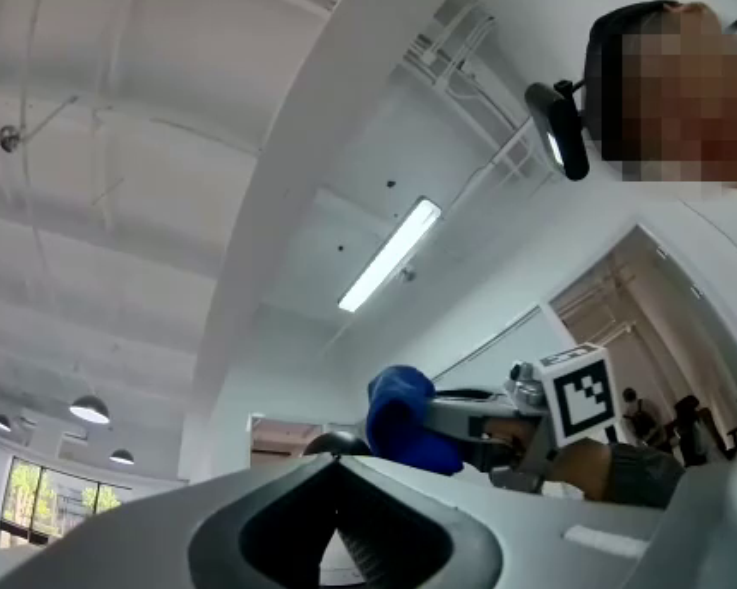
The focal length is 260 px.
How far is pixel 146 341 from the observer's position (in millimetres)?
2670

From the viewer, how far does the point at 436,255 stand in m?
3.038

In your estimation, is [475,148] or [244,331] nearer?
[244,331]

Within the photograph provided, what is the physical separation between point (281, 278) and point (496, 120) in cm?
271.7

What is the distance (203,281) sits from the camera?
246.0 cm

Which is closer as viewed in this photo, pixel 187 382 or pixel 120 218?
pixel 120 218

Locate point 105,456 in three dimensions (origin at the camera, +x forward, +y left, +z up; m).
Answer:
(3.281, 5.791, -3.426)

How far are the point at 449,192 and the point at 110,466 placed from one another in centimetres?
822.6

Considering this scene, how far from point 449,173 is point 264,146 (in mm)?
2216

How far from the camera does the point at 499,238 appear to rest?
251.1 cm

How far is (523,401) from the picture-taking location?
0.212 meters

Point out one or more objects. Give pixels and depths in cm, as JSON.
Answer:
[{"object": "cloth", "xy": [403, 420], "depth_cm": 23.7}]

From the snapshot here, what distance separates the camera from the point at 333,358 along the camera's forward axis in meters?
3.526

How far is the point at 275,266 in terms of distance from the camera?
3.238 feet

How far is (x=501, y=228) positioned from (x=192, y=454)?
4732 millimetres

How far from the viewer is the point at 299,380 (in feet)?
9.773

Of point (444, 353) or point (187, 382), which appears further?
point (187, 382)

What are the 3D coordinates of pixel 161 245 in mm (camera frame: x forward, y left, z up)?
(2143, 2047, 563)
